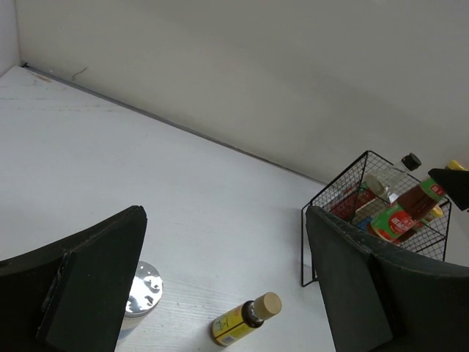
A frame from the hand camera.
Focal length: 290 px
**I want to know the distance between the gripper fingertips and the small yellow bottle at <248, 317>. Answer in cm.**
About 28.2 centimetres

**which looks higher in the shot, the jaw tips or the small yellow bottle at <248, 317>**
The jaw tips

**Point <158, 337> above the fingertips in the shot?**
No

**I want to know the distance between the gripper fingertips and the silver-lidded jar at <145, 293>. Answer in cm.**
About 19.8 centimetres

